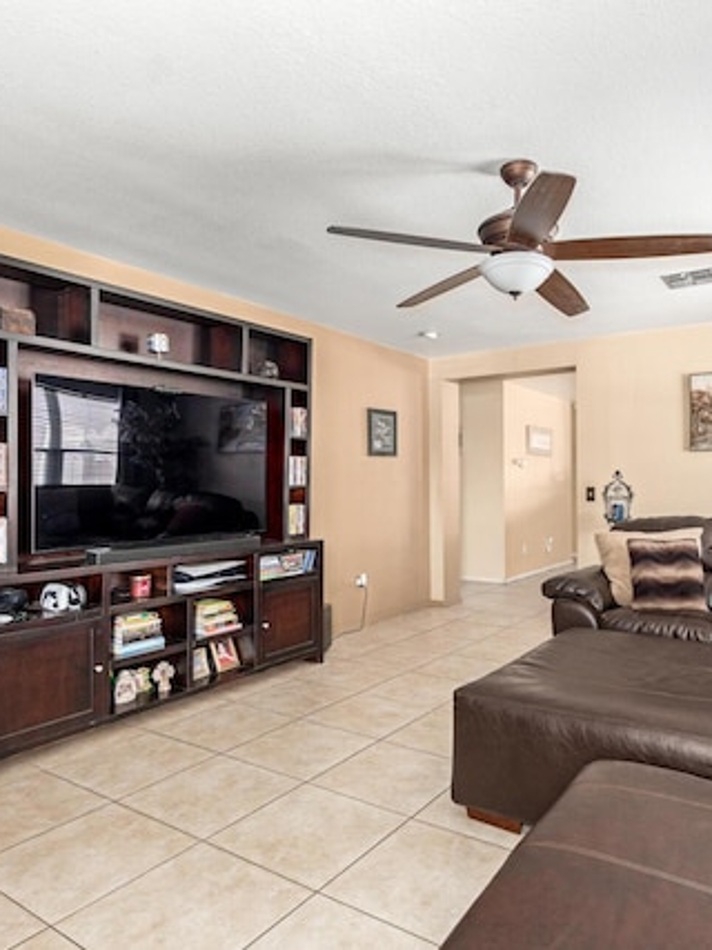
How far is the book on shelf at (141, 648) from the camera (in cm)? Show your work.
Opposite edges: (112, 648), (165, 644)
Physical size: about 26.5 cm
Size in pixels = sqrt((165 - 112)^2 + (648 - 644)^2) = 53 px
Focal length: about 620 px
Distance from the camera = focal length * physical size / size in pixels = 620 * 26.5 / 53 = 310.0 cm
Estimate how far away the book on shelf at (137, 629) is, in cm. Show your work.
Opposite edges: (112, 632), (162, 621)
Physical size: about 25.5 cm
Size in pixels = sqrt((162 - 112)^2 + (632 - 621)^2) = 51 px
Distance from the camera = focal length * physical size / size in pixels = 620 * 25.5 / 51 = 310.0 cm
